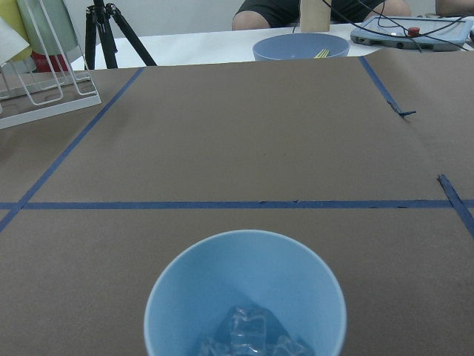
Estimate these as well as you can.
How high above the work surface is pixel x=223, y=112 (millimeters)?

0

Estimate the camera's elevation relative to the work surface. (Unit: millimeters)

205

